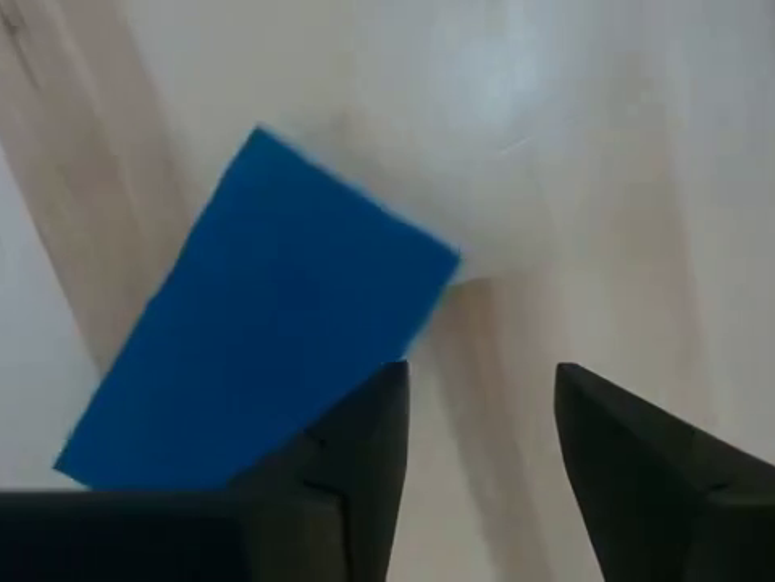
Q1. How far laterally do the gripper fingers have to travel to be aligned with the blue sponge seen at <294, 301> in m?
A1. For the blue sponge seen at <294, 301>: 0.046 m to the left.

Q2. please estimate depth for the blue sponge seen at <294, 301>
Give it in m.
A2. Approximately 0.132 m.

